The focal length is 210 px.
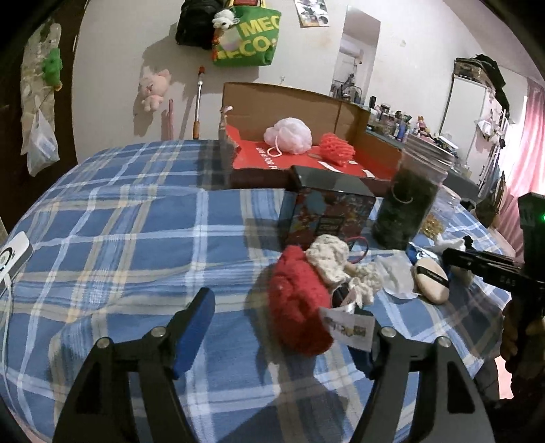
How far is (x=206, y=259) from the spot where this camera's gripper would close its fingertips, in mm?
61

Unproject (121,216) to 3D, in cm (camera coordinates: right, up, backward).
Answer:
(-16.1, 2.1, -17.9)

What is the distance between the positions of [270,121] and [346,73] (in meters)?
1.14

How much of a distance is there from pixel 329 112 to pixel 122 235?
498 mm

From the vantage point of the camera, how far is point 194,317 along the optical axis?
0.08 m

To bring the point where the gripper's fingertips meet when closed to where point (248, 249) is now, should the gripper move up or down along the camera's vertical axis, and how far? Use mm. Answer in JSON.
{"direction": "up", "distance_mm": 24}

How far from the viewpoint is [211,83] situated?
3.059 ft

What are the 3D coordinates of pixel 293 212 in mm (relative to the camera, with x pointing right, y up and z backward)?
(15, 18, -155)

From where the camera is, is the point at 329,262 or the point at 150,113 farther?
the point at 150,113

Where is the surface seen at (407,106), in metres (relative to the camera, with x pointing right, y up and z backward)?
(1.118, 1.084, -1.220)

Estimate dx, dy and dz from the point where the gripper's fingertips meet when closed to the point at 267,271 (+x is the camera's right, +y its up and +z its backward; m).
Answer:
(-0.004, 0.009, -0.020)

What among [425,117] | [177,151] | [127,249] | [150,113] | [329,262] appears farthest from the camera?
[425,117]

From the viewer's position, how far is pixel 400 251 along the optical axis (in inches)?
7.93

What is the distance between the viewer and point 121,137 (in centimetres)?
96.5

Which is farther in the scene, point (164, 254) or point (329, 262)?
point (164, 254)

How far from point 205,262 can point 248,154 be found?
272 millimetres

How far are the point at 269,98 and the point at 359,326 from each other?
464 millimetres

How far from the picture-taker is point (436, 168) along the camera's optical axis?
0.15m

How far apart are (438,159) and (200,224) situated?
23.7 centimetres

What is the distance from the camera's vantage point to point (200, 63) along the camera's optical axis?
32.58 inches

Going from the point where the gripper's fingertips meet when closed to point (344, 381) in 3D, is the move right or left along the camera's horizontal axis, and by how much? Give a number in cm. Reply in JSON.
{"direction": "right", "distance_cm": 4.4}

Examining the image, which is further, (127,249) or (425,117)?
(425,117)

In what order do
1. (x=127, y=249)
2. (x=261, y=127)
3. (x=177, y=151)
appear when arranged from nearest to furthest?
(x=127, y=249) → (x=177, y=151) → (x=261, y=127)

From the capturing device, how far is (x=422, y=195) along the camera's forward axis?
16.8cm

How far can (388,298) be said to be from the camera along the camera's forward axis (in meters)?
0.15

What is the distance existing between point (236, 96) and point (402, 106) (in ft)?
5.31

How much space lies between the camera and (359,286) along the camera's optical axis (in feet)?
0.42
